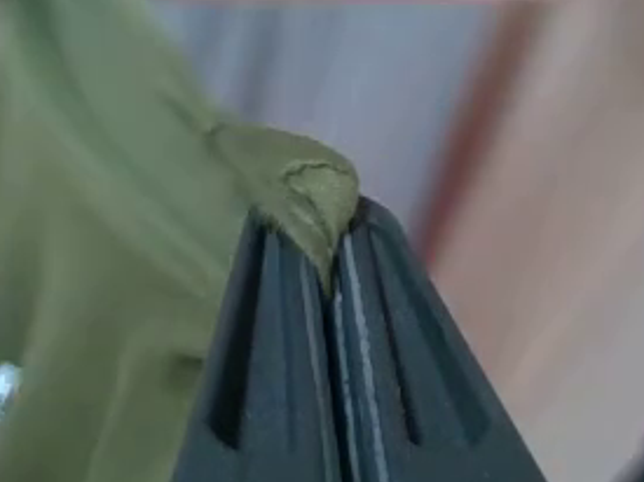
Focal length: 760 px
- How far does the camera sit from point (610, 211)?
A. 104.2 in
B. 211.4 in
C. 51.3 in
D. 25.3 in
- D
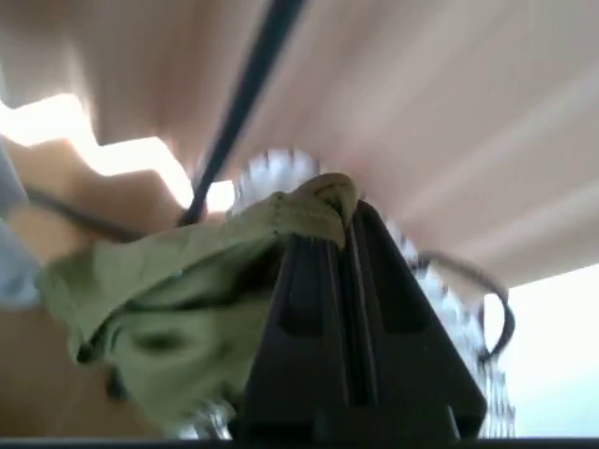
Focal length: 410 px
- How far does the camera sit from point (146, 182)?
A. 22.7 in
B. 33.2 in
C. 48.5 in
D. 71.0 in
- B
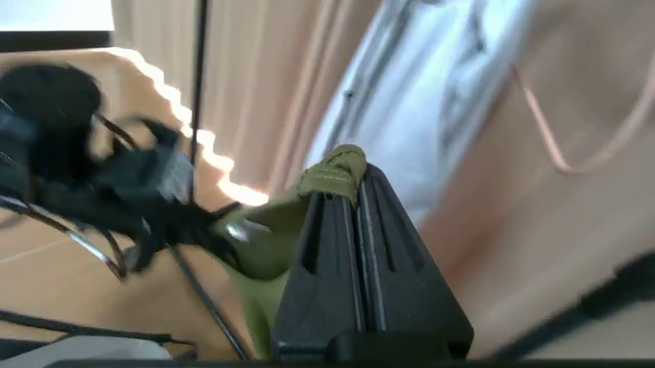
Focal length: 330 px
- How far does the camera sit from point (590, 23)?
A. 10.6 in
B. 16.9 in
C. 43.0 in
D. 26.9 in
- B
